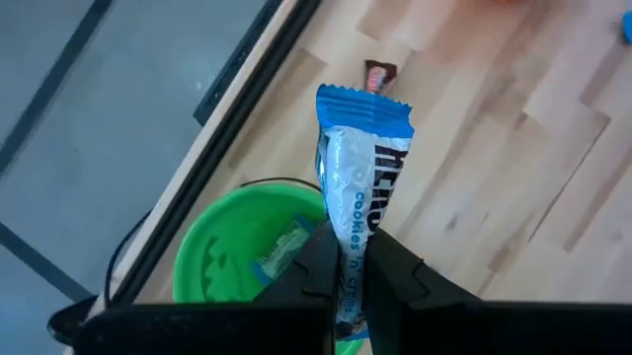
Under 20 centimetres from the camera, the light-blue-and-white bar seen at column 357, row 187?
yes
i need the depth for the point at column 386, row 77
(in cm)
35.9 centimetres
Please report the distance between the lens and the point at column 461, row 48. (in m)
0.375 metres
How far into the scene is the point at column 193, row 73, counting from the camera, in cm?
126.4 centimetres
